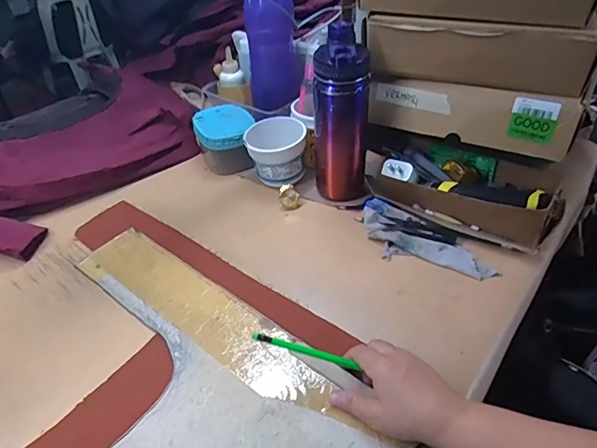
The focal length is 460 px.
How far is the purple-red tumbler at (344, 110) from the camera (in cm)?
62.3
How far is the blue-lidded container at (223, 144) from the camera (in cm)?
75.3
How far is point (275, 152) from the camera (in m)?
0.657
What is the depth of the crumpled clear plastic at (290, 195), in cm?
66.4
